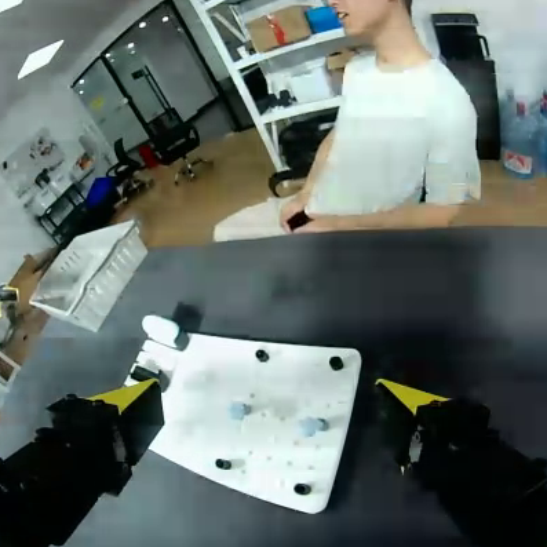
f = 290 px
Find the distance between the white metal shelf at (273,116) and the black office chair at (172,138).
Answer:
approximately 169.3 centimetres
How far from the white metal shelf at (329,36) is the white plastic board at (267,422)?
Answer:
approximately 167.8 centimetres
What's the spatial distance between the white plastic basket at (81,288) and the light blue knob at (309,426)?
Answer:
approximately 44.8 centimetres
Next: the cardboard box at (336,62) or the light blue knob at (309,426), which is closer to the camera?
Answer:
the light blue knob
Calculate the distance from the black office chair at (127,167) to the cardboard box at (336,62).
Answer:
approximately 362.5 centimetres
